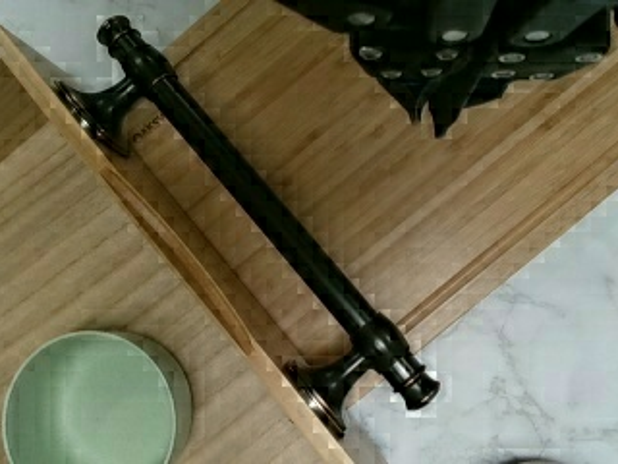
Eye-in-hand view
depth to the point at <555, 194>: 426 millimeters.
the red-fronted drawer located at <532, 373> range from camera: Red-fronted drawer not found.
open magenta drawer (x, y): Not in view.
